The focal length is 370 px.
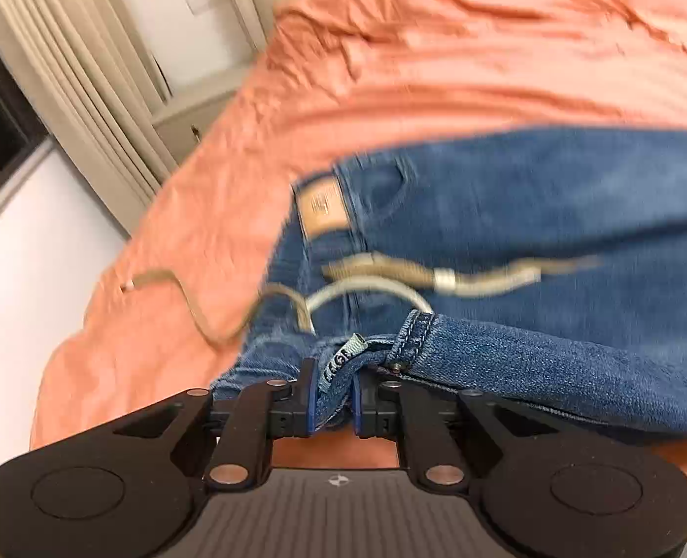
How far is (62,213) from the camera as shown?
2.981 ft

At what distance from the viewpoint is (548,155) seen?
1.139 feet

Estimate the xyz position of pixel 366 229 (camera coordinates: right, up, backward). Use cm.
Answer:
(2.2, 4.7, -34.2)

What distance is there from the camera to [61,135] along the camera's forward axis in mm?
800

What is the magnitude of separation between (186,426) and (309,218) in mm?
319

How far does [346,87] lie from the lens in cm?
57.0

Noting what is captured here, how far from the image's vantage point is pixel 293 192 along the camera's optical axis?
0.410m

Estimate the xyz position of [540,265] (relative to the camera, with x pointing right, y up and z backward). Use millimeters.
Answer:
(165, 12, -276)

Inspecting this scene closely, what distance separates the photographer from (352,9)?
741 mm

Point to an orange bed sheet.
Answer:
(435, 59)

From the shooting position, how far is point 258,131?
54.5 centimetres

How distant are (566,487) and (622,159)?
43.2cm

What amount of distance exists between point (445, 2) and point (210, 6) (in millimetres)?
967

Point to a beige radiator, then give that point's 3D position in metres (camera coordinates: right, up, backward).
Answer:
(70, 74), at (-0.809, 0.614, -0.737)

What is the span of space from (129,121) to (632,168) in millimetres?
1335

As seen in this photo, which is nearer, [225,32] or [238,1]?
[238,1]

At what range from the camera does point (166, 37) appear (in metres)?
1.165

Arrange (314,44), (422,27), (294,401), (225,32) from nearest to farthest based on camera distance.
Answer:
(294,401)
(422,27)
(314,44)
(225,32)

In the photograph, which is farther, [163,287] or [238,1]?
[238,1]
